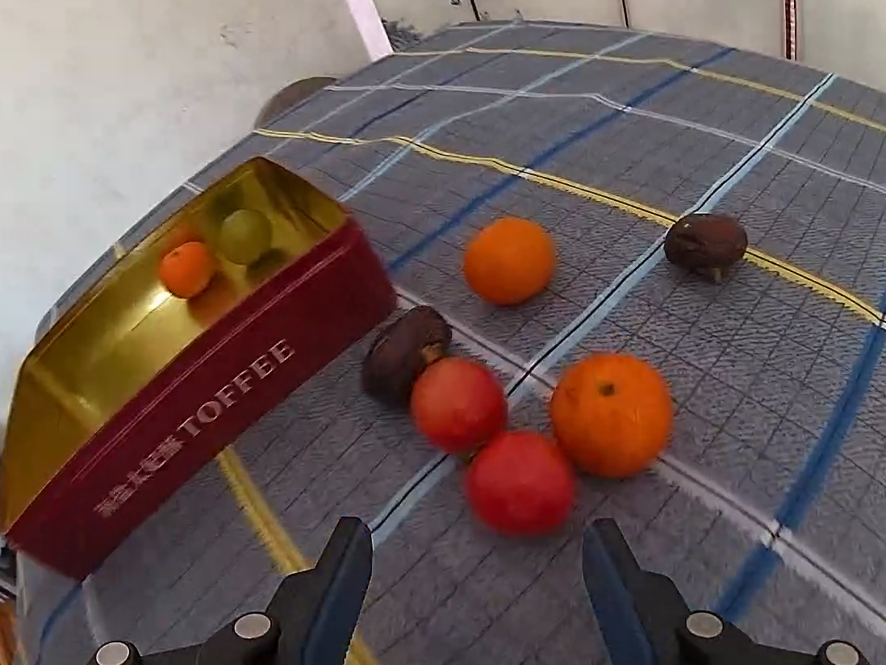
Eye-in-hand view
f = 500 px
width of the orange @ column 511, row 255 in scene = 3.8 cm
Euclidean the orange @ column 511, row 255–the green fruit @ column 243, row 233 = 18.0 cm
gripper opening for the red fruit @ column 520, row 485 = 3.0 cm
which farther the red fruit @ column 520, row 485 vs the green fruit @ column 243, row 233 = The green fruit
